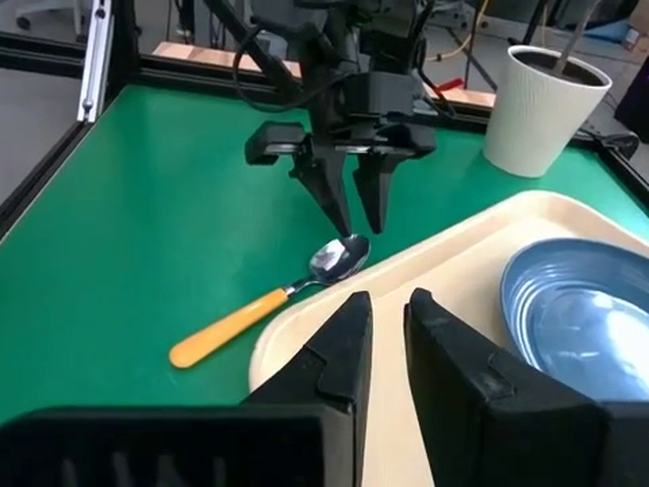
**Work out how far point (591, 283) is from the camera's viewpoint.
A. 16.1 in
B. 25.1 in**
A

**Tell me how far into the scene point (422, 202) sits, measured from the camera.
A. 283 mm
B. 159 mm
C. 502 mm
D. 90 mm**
C

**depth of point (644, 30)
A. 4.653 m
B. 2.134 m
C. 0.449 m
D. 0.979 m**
A

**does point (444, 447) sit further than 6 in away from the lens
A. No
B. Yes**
A

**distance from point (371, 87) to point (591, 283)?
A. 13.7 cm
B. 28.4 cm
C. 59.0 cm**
B

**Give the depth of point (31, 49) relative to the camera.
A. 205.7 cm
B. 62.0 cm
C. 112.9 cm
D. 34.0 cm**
B

